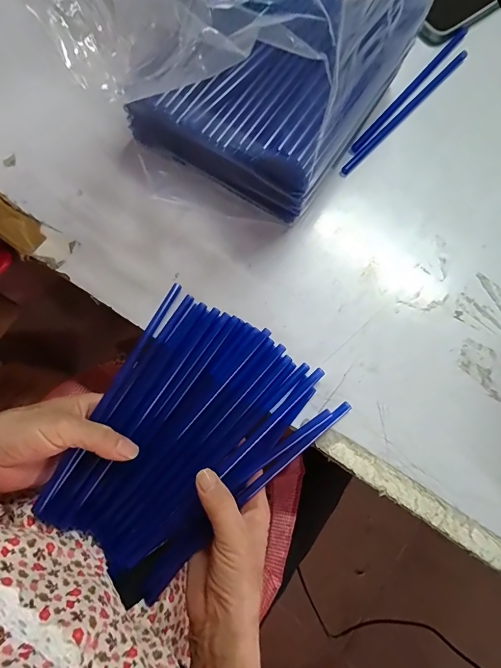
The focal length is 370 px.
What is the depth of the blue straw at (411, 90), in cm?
42.1
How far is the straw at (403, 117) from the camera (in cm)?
41.7
